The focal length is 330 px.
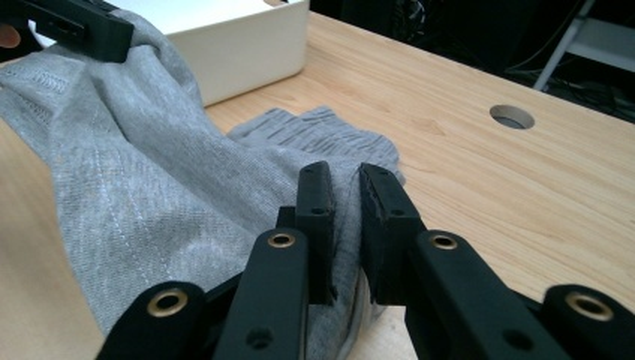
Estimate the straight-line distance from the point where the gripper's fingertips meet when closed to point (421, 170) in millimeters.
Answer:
219

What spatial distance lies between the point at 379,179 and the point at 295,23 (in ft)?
1.082

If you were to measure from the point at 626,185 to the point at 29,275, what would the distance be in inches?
19.74

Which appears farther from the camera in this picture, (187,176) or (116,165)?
(187,176)

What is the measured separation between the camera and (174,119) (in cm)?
14.9

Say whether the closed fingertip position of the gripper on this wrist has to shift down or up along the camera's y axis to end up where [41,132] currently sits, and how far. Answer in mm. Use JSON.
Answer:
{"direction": "up", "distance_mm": 28}

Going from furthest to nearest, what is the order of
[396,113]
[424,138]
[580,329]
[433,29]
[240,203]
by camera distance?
1. [433,29]
2. [396,113]
3. [424,138]
4. [240,203]
5. [580,329]

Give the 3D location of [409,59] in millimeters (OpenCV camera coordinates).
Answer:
(135, -175, 472)

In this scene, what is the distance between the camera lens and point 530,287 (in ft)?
0.754

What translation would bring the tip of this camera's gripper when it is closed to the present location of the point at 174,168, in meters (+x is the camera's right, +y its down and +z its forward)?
(-0.072, -0.011, 0.031)

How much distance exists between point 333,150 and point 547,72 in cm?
172.7

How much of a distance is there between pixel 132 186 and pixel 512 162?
33.5 cm

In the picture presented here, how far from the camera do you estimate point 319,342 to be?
0.096 m

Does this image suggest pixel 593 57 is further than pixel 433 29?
No

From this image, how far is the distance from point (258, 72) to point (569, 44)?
5.641 feet

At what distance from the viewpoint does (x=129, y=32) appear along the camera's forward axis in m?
0.170

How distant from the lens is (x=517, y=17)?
142.2cm

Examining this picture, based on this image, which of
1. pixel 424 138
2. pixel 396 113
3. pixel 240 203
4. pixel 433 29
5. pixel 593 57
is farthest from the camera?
pixel 433 29

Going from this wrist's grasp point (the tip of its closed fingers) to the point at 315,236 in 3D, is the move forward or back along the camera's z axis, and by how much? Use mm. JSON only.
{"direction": "back", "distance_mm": 33}

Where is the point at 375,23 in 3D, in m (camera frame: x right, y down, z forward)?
(0.298, -0.799, 1.658)

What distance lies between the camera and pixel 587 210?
0.924 feet

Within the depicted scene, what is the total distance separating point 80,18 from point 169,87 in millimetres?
55

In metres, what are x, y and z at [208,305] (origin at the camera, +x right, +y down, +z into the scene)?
(-0.020, 0.024, 0.061)

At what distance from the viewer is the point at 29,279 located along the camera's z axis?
0.221 metres

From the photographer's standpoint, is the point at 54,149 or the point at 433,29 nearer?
the point at 54,149

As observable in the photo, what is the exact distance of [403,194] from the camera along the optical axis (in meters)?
0.090

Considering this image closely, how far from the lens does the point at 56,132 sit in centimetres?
11.9
